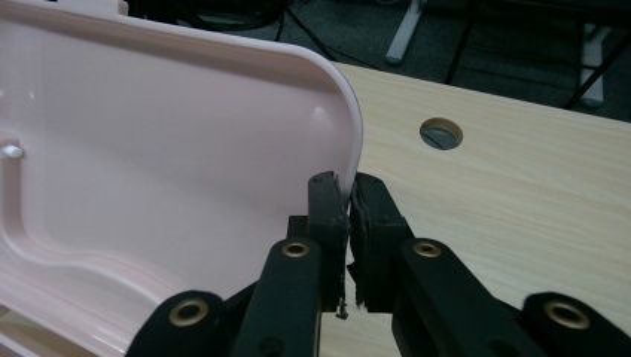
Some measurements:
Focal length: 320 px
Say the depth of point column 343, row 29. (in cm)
155.2
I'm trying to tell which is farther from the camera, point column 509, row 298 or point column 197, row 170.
point column 509, row 298
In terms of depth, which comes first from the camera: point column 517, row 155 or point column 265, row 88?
point column 265, row 88
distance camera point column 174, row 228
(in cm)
17.9
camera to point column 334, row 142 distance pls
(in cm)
13.2
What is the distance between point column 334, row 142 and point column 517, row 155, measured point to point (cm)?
31.5
